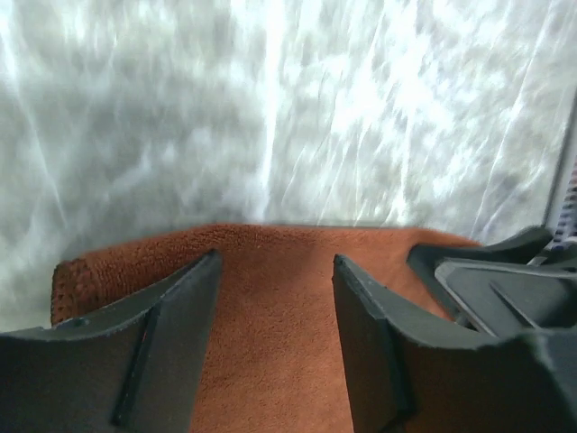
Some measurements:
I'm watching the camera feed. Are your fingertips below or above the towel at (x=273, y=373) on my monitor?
Above

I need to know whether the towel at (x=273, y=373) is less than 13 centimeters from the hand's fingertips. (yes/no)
Yes

